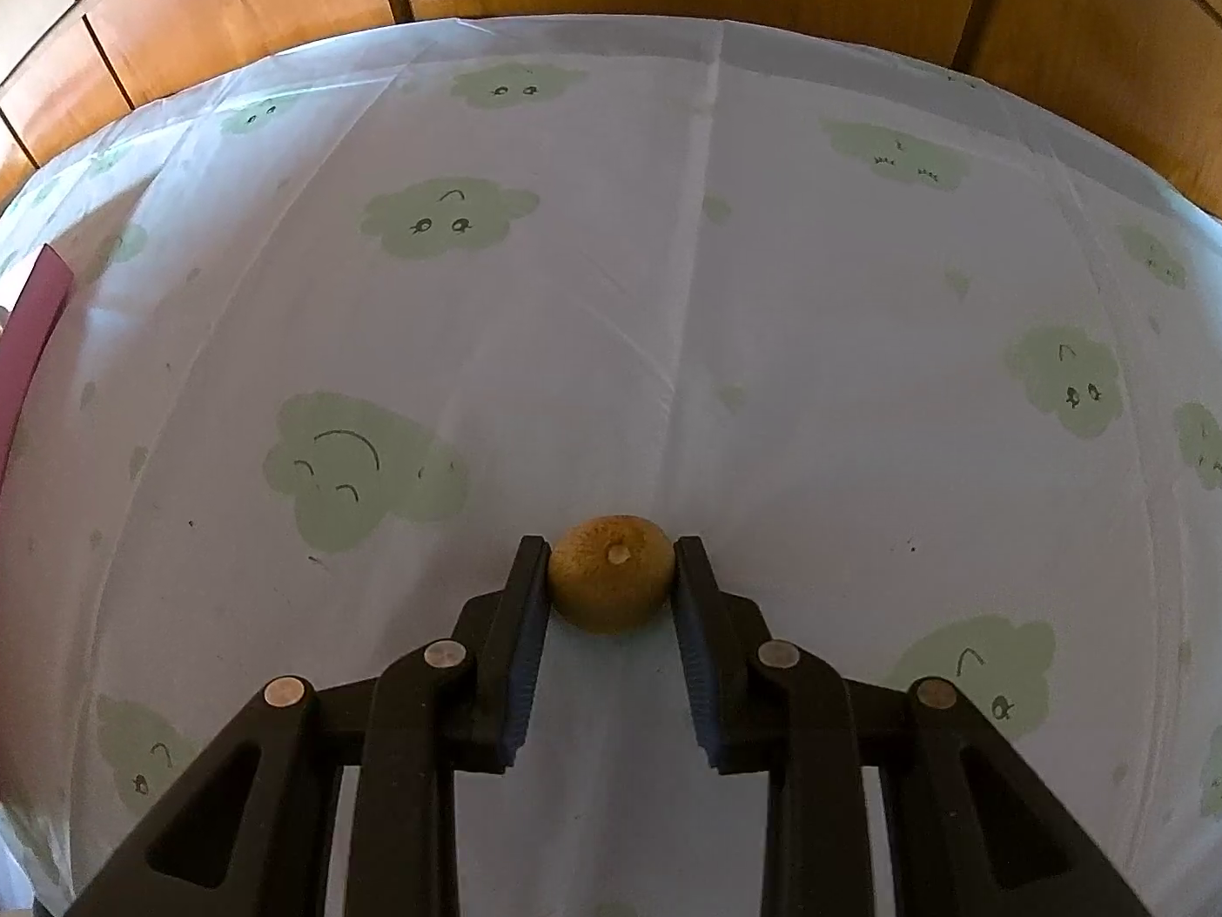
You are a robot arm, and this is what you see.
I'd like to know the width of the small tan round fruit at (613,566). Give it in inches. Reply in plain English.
Something like 1.0 in.
